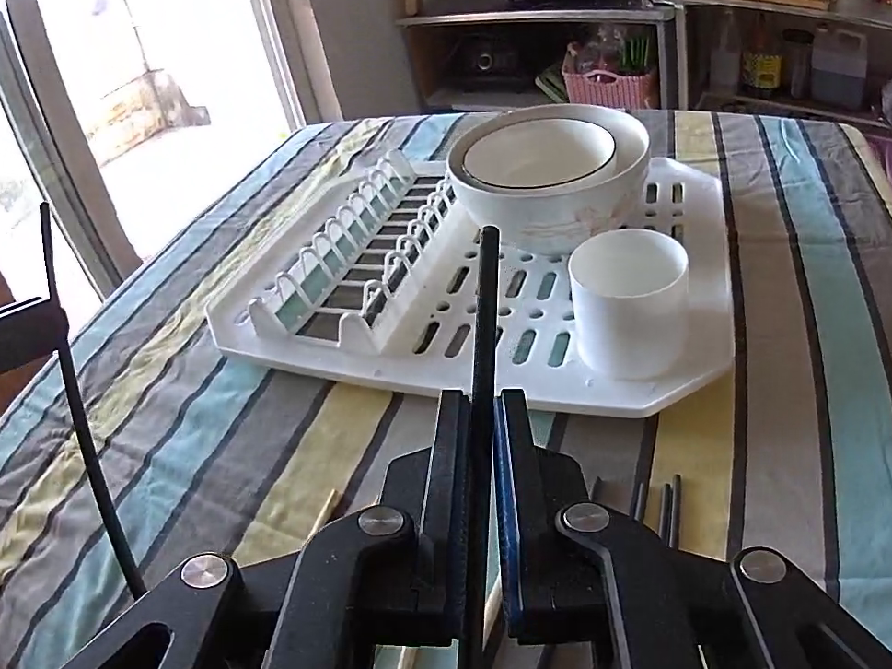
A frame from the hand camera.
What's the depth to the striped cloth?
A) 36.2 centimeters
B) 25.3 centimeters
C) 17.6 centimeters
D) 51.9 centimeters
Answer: B) 25.3 centimeters
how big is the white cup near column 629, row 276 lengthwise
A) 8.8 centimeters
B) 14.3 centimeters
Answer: A) 8.8 centimeters
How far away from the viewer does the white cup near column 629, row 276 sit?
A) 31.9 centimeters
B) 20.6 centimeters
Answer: A) 31.9 centimeters
